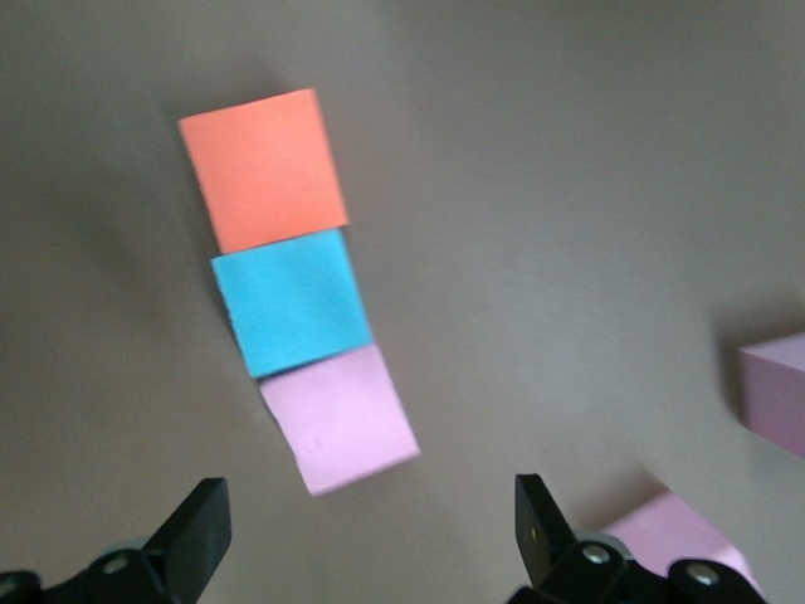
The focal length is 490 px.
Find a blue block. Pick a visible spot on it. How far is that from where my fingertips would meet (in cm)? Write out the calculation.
Where the fingertips would meet: pixel (373, 481), depth: about 16.4 cm
Blue block: pixel (292, 296), depth: about 22.7 cm
Forward = object depth - fingertip depth = 22.7 - 16.4 = 6.3 cm
Right of the fingertips: about -4.2 cm
Down from the fingertips: about -6.3 cm
Total distance = sqrt(forward^2 + right^2 + down^2) = sqrt(6.3^2 + (-4.2)^2 + (-6.3)^2) = 9.8 cm
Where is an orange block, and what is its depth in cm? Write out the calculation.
Position in the image: (260, 157)
Edges: (246, 104), (281, 240)
Apparent size = sqrt((281 - 246)^2 + (240 - 104)^2) = 140 px
Real size: about 6.0 cm
Depth = focal length * real size / apparent size = 490 * 6.0 / 140 = 21.0 cm
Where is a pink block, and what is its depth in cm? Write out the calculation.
Position in the image: (772, 365)
Edges: (772, 341), (772, 441)
Apparent size = 441 - 341 = 100 px
Real size: about 6.4 cm
Depth = focal length * real size / apparent size = 490 * 6.4 / 100 = 31.4 cm
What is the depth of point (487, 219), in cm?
28.7
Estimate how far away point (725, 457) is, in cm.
33.0
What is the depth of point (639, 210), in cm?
29.4
